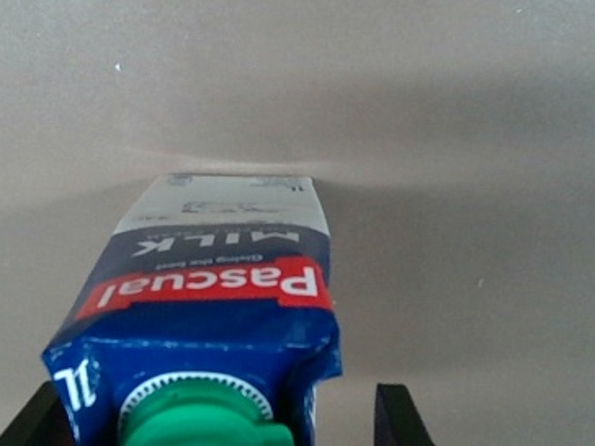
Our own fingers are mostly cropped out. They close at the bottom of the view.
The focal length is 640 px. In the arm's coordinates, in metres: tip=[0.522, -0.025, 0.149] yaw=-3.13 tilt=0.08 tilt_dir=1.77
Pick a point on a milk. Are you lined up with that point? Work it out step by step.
Milk: pixel (200, 399)
Spot straight below the gripper: (223, 431)
Offset right in the image ≈ -0.002 m
Offset up in the image ≈ 0.027 m
Image right, in the arm's axes = (cos(yaw), sin(yaw)) = (cos(-3.13), sin(-3.13)) = (-1.000, -0.012)
Image up, in the arm's axes = (-sin(yaw), cos(yaw)) = (0.012, -1.000)
Move = offset right × image right + offset up × image up = -0.002 × (-1.000, -0.012) + 0.027 × (0.012, -1.000) = (0.002, -0.027) m
Goal = tip + move = (0.522, -0.025) + (0.002, -0.027) = (0.524, -0.052) m
Distance to move = √(0.002² + (-0.027)²) = 0.027 m
Lined up (within 0.02 m)? 0.027 ≥ 0.02, so no
